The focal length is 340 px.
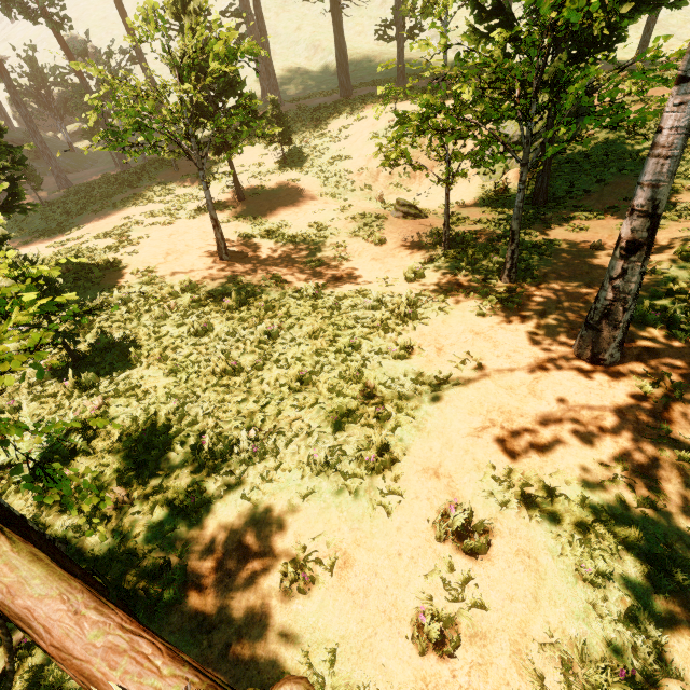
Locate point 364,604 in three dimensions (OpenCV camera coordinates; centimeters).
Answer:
(24, 318, 423)

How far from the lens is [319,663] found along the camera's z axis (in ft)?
12.7

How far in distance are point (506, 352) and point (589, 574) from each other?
4.44m

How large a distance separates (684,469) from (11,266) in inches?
498

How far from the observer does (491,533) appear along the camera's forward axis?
15.6 feet

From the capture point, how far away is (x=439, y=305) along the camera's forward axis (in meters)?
9.77

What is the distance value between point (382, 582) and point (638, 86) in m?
12.1

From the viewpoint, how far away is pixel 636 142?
15633 millimetres

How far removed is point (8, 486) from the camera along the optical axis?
227 inches

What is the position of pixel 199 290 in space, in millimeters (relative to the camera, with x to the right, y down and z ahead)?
(-4916, -1846, 11695)

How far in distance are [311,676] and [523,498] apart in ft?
11.6

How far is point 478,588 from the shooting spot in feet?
14.0

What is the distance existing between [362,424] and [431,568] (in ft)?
8.22

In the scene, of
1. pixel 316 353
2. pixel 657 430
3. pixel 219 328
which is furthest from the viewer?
pixel 219 328

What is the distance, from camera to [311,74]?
3766 cm

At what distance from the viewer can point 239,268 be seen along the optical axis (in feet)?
43.1

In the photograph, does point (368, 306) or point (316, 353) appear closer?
point (316, 353)

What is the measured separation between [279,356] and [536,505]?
6039 millimetres

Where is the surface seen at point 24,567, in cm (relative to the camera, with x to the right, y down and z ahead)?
(-145, 100, 156)

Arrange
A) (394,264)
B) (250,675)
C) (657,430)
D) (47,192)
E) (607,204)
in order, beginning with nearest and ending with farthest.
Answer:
(250,675), (657,430), (394,264), (607,204), (47,192)

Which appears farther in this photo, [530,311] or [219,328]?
[219,328]

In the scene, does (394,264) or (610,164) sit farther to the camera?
(610,164)

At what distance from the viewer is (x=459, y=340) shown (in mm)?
8352
